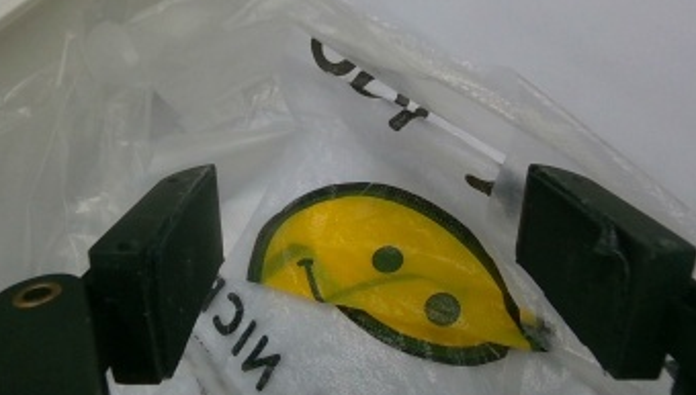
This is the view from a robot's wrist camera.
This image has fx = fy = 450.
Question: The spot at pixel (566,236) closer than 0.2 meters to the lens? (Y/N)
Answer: Y

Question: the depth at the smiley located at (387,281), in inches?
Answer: 6.6 inches or so.

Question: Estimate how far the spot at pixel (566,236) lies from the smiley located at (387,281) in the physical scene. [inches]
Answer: That's roughly 3.6 inches.

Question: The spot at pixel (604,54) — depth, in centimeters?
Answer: Looks like 18.9 centimeters.

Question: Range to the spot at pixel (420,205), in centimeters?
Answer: Looks like 17.4 centimeters.

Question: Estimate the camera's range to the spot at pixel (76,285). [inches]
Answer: The spot at pixel (76,285) sits about 2.6 inches away.

